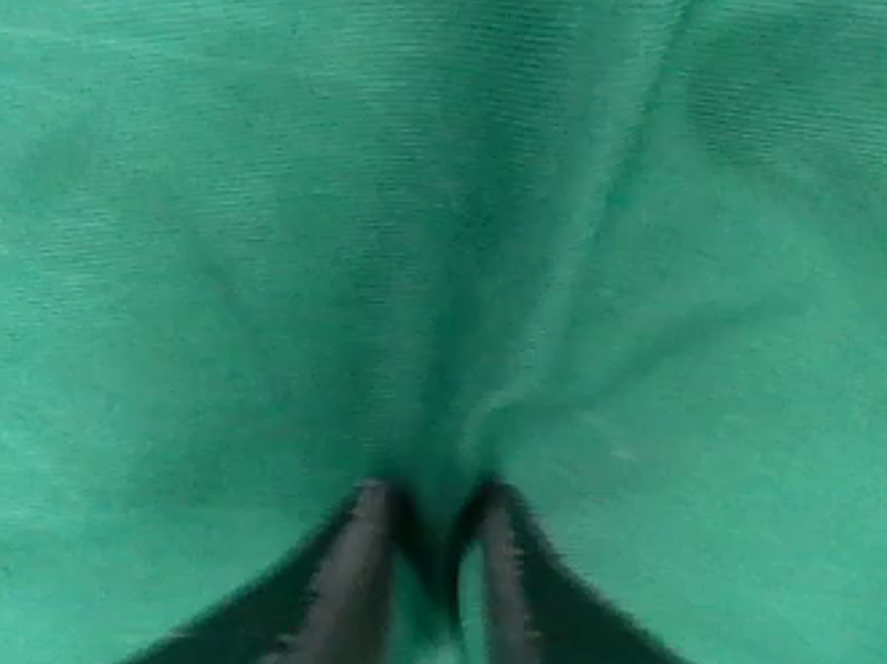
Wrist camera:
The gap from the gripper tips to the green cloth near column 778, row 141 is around 7 cm.
